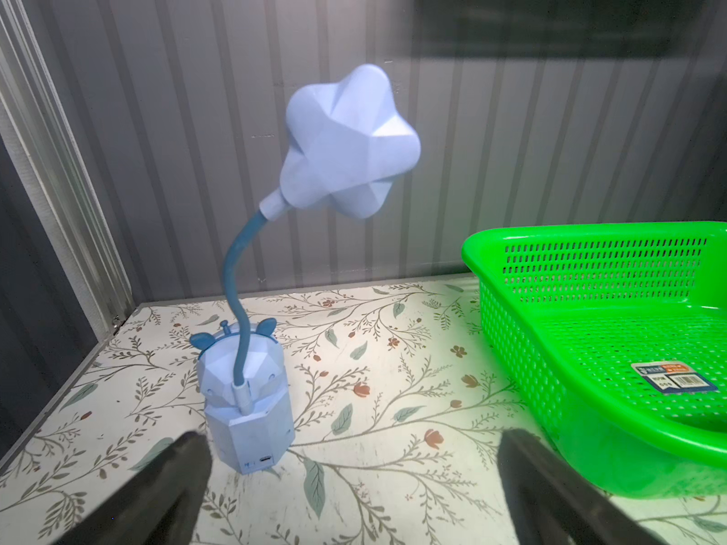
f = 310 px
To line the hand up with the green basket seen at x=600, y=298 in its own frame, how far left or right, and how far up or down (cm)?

31.0 to the right, 11.0 down

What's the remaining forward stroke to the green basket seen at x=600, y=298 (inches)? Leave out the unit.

10.3

